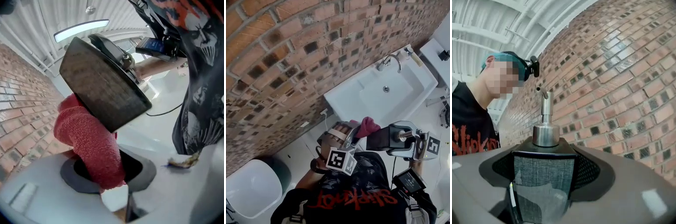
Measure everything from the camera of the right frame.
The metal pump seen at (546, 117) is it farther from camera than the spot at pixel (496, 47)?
No.
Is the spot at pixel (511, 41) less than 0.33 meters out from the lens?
No.
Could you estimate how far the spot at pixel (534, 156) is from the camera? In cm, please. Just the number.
7.3
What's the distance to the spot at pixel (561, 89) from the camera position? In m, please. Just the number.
0.601
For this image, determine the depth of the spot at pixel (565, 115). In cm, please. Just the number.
54.6
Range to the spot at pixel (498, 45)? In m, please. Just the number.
0.761
